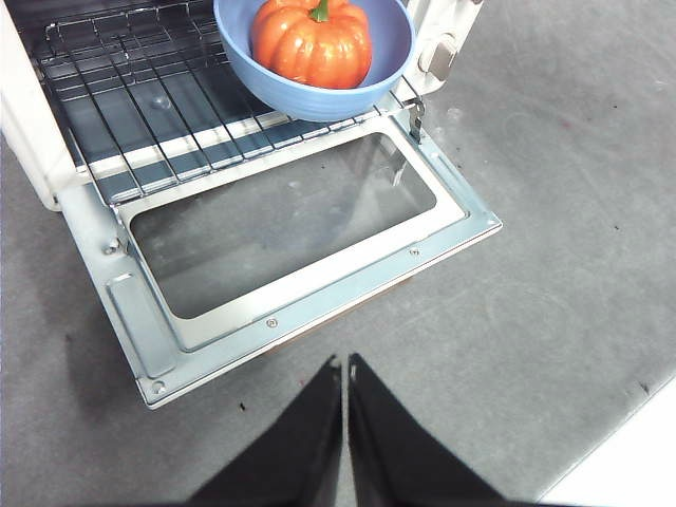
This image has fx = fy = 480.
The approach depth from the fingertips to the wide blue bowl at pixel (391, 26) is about 274 mm.
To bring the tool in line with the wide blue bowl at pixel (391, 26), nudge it right.
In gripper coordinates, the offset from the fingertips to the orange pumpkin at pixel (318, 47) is 18 mm left, 87 mm up and 224 mm forward.
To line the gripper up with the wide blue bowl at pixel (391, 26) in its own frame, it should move 31 mm right and 103 mm up.
